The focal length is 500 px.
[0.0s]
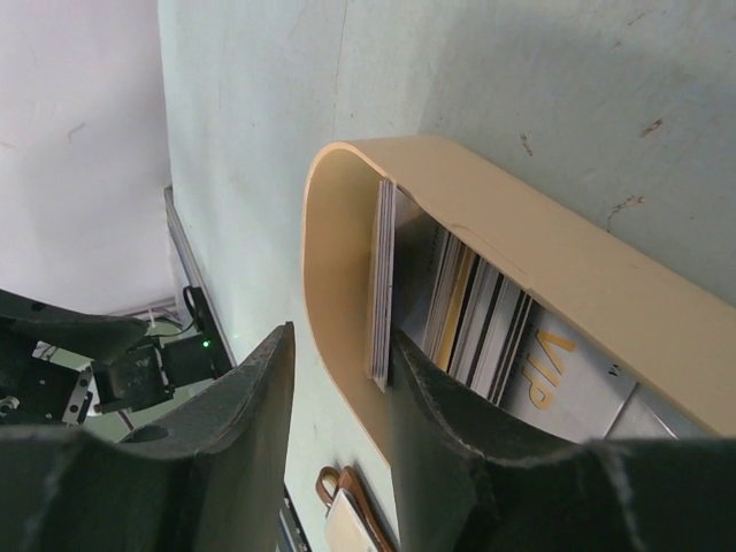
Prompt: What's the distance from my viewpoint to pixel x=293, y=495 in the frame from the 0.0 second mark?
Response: ~492mm.

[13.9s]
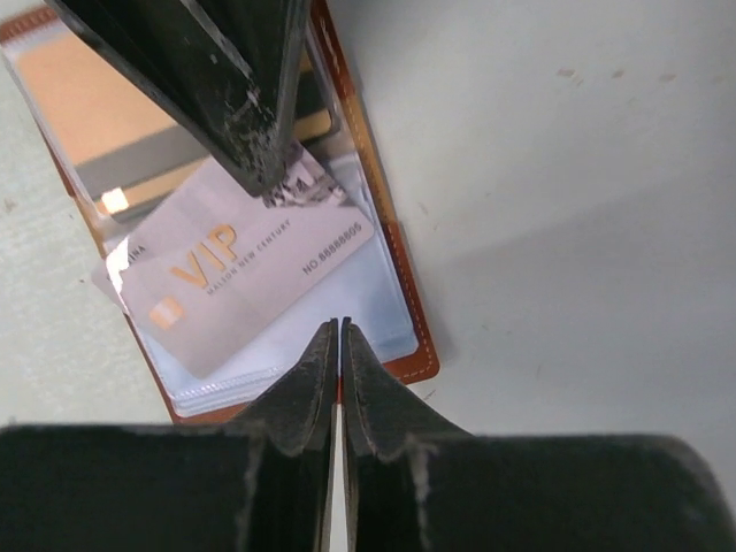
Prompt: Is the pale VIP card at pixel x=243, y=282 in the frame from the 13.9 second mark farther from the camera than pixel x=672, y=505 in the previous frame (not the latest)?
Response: Yes.

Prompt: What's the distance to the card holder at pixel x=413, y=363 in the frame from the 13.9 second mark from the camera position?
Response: ~182mm.

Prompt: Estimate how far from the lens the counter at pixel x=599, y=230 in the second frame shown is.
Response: ~172mm.

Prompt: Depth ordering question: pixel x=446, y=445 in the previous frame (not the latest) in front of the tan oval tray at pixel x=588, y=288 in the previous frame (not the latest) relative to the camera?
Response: Yes.

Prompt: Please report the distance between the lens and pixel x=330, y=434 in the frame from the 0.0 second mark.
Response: ~354mm.

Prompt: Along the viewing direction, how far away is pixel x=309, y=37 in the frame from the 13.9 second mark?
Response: ~153mm.

